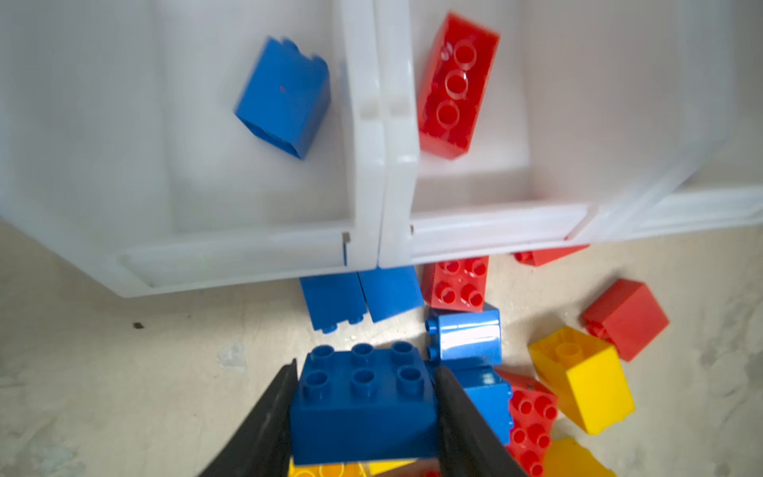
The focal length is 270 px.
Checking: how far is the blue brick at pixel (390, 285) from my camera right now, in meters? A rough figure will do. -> 0.15 meters
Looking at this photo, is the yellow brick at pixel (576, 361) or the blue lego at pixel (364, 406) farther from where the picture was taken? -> the yellow brick
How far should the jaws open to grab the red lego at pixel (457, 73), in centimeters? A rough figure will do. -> 3 centimeters
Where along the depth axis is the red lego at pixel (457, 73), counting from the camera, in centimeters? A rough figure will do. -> 14 centimeters
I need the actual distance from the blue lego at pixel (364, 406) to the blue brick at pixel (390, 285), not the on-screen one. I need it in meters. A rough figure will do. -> 0.09 meters
